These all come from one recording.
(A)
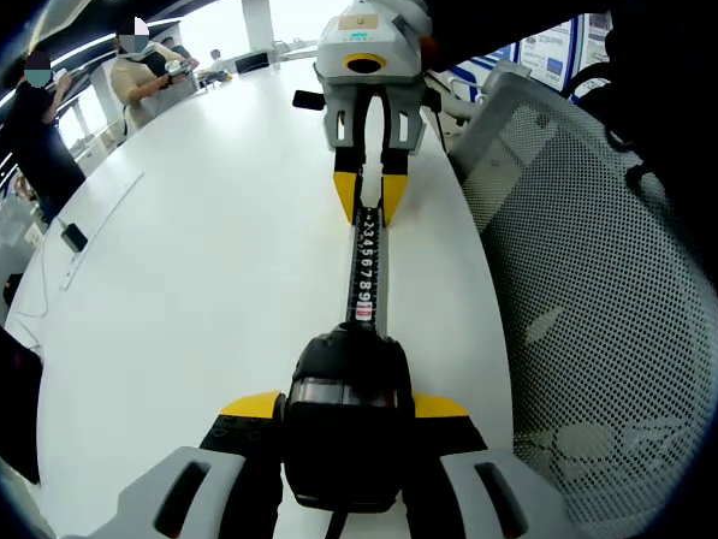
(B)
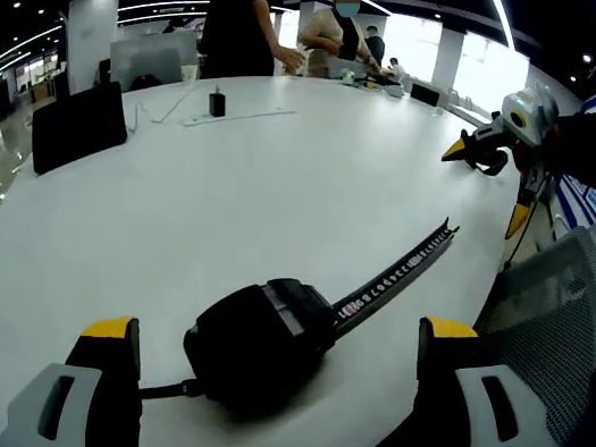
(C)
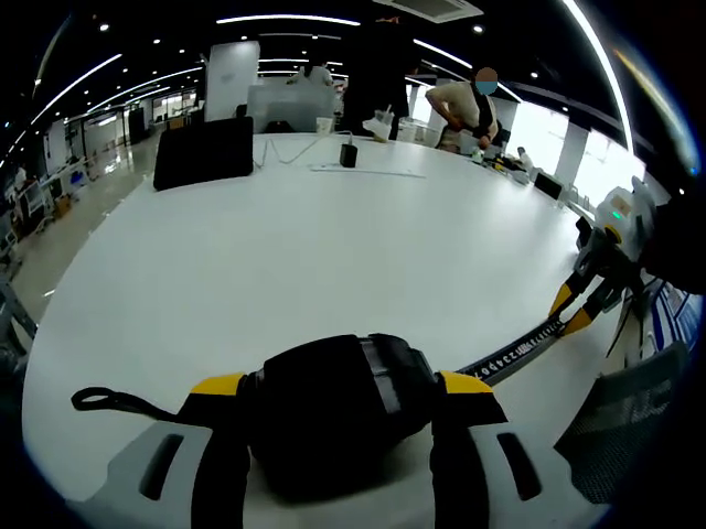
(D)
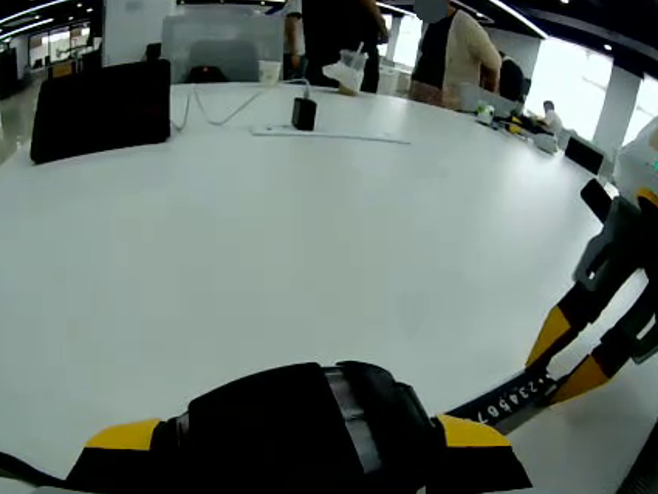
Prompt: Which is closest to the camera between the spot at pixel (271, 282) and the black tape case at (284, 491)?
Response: black tape case at (284, 491)

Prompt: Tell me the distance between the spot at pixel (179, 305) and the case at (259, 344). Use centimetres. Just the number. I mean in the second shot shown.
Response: 12.0

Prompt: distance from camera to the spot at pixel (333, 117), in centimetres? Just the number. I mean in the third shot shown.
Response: 100.2

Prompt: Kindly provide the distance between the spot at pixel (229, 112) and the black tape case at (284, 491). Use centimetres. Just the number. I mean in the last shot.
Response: 64.2

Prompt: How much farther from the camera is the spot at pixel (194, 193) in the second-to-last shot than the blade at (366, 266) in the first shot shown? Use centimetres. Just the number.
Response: 14.1

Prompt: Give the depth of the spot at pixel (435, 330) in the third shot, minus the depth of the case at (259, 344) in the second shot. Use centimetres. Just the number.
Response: 10.2

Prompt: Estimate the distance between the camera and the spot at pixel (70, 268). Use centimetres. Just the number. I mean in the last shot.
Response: 19.1

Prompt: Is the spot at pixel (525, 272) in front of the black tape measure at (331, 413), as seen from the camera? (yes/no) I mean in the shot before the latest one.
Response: No.

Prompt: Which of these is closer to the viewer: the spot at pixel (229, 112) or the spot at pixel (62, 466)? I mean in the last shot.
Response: spot at pixel (62, 466)

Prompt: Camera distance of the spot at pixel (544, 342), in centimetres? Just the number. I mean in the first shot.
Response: 15.6

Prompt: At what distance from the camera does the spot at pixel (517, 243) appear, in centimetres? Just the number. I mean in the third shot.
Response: 36.6

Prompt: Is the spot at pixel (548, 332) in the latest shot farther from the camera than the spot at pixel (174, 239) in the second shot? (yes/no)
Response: No.

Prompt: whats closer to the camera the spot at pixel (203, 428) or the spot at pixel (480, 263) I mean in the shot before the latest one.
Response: spot at pixel (203, 428)

